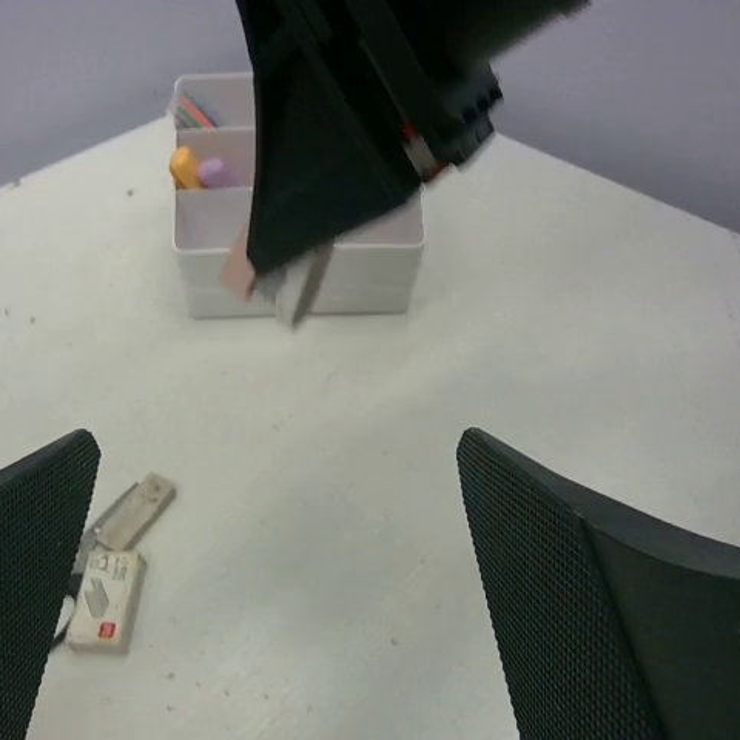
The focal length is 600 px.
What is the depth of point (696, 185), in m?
0.602
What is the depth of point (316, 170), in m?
0.214
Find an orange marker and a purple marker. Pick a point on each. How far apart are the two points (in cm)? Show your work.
Orange marker: at (182, 165), depth ≈ 44.5 cm
Purple marker: at (213, 173), depth ≈ 44.5 cm
Offset across the image ≈ 2.3 cm
Depth offset = 44.5 − 44.5 = 0.0 cm
Straight-line distance = √(offset across the image² + depth offset²) = √(2.3² + 0.0²) = 2.3 cm
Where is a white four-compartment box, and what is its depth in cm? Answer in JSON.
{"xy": [372, 273], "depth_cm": 46.2}
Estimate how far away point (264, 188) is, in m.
0.235
